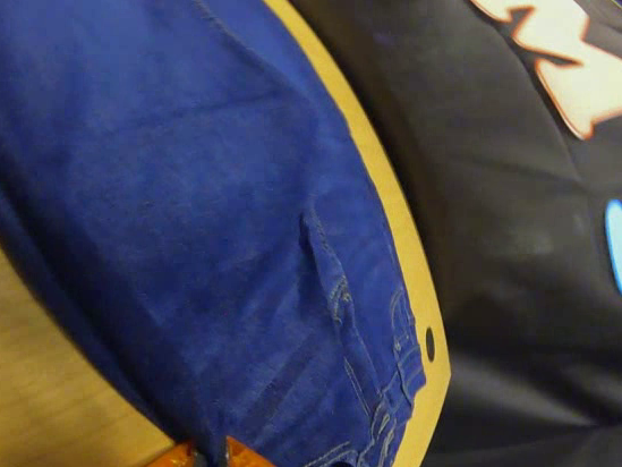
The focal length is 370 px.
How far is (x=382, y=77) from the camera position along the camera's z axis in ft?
2.024

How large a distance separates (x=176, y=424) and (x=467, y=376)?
2.458ft

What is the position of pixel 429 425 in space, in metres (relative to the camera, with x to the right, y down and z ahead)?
(0.204, 0.311, 0.460)

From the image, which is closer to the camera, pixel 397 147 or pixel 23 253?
pixel 23 253

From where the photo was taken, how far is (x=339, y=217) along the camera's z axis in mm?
304

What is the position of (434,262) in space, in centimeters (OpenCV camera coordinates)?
(24.0, 5.3, 66.5)

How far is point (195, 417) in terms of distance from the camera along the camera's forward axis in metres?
0.117

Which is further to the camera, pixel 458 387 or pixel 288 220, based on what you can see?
pixel 458 387

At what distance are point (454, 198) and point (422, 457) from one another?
47.1cm

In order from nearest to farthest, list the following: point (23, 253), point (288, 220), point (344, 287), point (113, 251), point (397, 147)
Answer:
1. point (23, 253)
2. point (113, 251)
3. point (288, 220)
4. point (344, 287)
5. point (397, 147)

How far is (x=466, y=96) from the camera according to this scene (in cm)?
54.9

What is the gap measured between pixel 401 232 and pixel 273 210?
1.166ft

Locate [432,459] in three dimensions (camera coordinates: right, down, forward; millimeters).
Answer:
(342, 580, 682)

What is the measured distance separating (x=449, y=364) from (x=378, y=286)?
457 mm

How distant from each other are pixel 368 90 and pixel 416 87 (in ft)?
0.314

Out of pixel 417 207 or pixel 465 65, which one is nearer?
pixel 465 65

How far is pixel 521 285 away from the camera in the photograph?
23.00 inches

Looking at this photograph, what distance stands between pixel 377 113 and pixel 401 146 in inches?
3.22

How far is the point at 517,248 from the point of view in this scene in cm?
57.3

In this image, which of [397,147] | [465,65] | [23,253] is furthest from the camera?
[397,147]

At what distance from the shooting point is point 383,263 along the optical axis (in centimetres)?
37.3

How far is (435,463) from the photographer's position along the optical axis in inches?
26.30

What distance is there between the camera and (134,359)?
109 millimetres
